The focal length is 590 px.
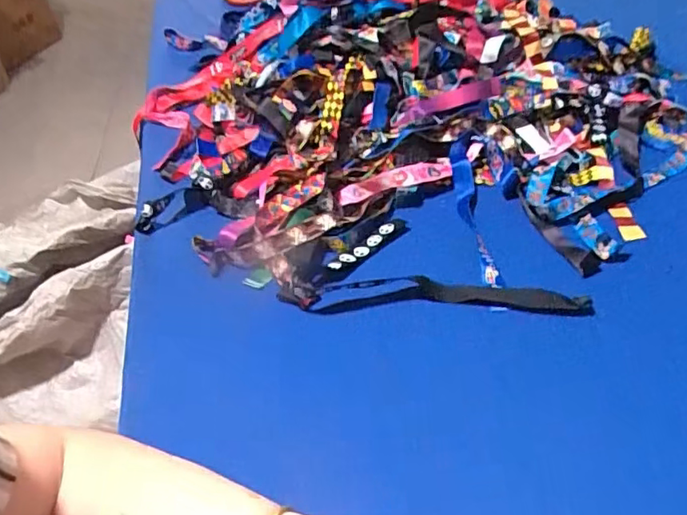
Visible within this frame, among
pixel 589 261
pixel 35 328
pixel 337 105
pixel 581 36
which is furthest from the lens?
pixel 35 328

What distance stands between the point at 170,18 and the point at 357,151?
56.0 cm

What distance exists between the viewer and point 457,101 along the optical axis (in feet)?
2.279

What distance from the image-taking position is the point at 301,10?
754 millimetres

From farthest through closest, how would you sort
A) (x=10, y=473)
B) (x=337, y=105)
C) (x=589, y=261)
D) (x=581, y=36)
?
(x=581, y=36)
(x=337, y=105)
(x=589, y=261)
(x=10, y=473)

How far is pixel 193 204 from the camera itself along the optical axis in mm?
626

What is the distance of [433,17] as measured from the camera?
74.5 cm

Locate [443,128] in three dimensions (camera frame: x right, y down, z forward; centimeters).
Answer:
(11.1, -14.3, 65.2)

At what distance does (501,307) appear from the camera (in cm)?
50.4

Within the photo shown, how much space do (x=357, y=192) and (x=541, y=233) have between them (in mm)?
189

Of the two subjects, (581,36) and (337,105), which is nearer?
(337,105)

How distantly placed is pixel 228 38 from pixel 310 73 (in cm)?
25.7

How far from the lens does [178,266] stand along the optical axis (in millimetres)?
566

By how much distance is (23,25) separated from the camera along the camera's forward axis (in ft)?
7.817

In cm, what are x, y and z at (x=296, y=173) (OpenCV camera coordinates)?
(-5.0, -9.0, 62.5)

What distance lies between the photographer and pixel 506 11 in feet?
2.474

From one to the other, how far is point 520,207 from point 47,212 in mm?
1374

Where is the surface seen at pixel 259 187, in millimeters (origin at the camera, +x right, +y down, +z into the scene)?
(-89, -74, 623)

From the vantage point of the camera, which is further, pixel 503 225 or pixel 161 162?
pixel 161 162

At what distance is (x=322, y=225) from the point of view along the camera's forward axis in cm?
56.2

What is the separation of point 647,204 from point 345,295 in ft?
1.064

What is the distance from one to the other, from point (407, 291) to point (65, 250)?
1098mm

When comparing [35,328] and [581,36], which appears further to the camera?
[35,328]
